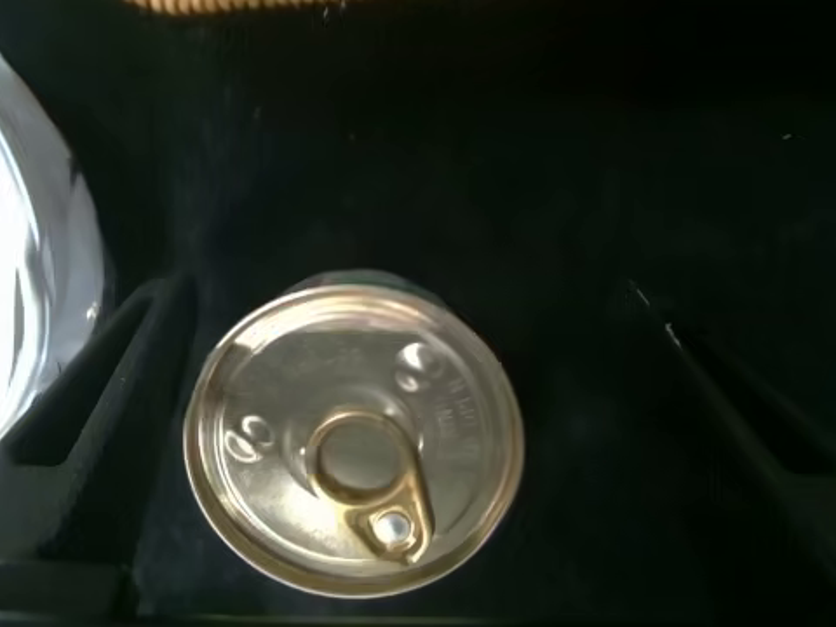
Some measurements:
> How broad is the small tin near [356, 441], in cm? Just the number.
6.5
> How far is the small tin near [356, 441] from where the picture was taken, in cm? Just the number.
11.1
